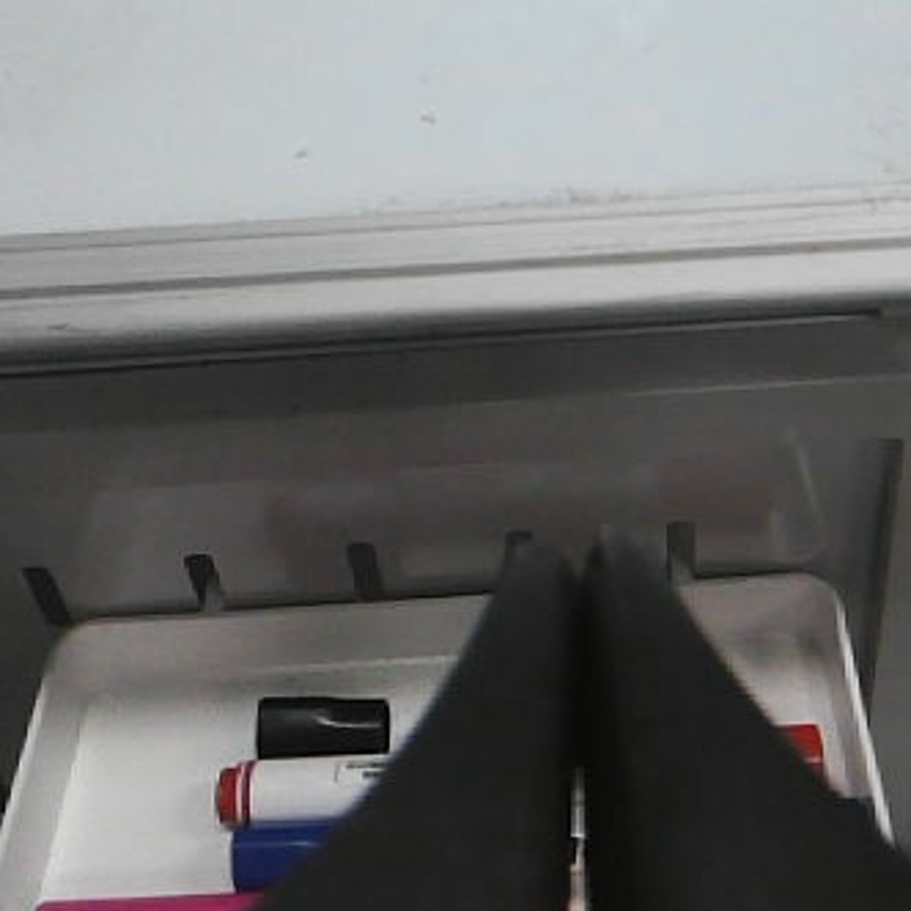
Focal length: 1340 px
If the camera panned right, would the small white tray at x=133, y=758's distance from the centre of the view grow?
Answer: Yes
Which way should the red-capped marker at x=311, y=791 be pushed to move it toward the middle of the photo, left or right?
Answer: Right
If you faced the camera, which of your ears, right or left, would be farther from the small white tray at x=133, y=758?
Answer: Left
